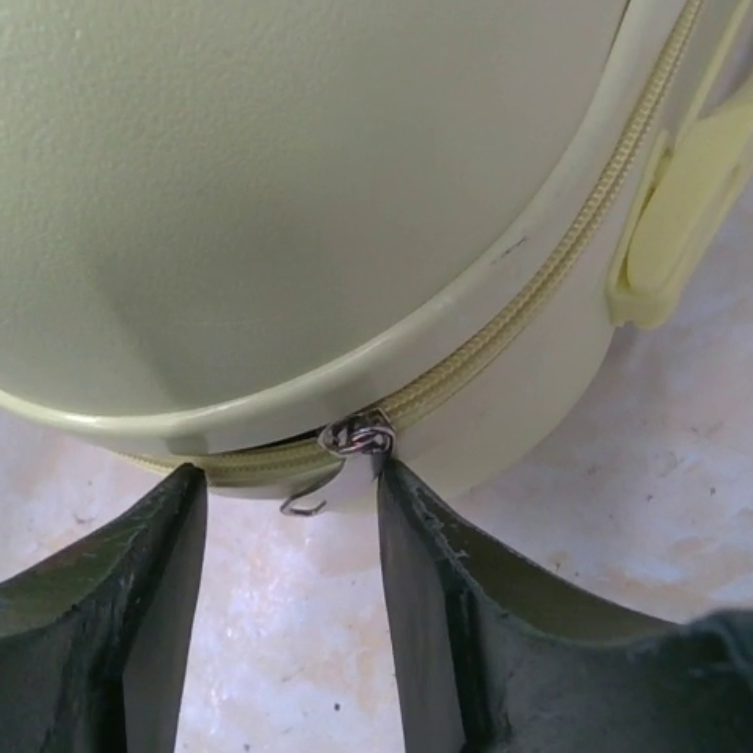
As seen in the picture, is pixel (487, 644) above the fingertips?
No.
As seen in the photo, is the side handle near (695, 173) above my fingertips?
Yes.
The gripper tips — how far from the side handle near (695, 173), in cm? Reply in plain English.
Right now, the side handle near (695, 173) is 11.1 cm from the gripper tips.
